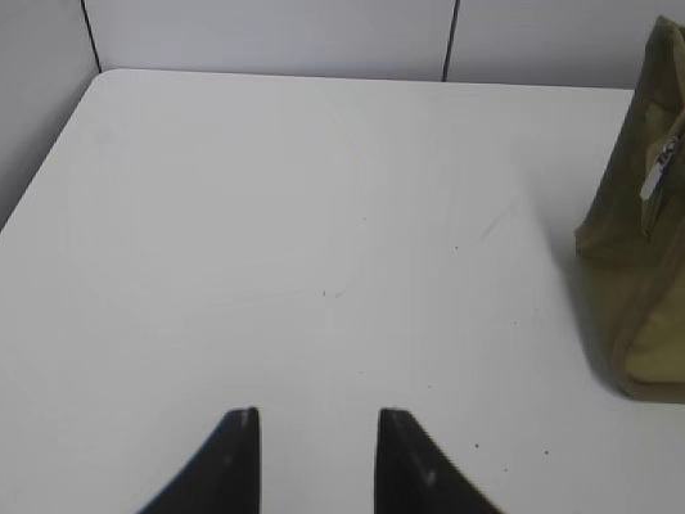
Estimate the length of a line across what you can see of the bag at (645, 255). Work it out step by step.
True span ≈ 21.1 cm
Opposite edges: (645, 53), (645, 398)
Span in pixels = 398 - 53 = 345 px
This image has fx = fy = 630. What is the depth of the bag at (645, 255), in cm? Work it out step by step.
Distance = focal length * true span / span in pixels = 630 * 21.1 / 345 = 38.5 cm
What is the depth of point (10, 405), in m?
0.40
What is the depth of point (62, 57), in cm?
64.9
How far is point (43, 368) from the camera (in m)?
0.42
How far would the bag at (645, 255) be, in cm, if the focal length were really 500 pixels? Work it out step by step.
Distance = focal length * true span / span in pixels = 500 * 21.1 / 345 = 30.6 cm
